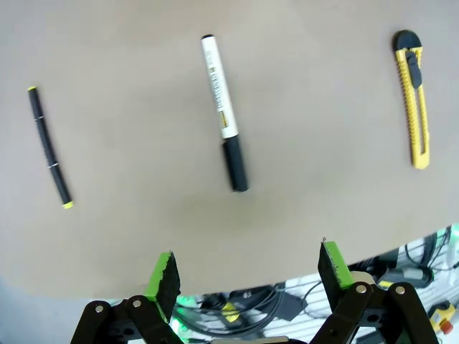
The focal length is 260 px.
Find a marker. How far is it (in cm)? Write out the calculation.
Position in the image: (224, 110)
Edge pixels: (209, 34), (240, 192)
Span in pixels = √((240 - 209)² + (192 - 34)²) = 161 px
True span ≈ 13.9 cm
Depth = focal length × true span / span in pixels = 260 × 13.9 / 161 = 22.4 cm
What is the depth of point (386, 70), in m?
0.20
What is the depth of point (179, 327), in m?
0.44
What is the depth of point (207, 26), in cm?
19.6
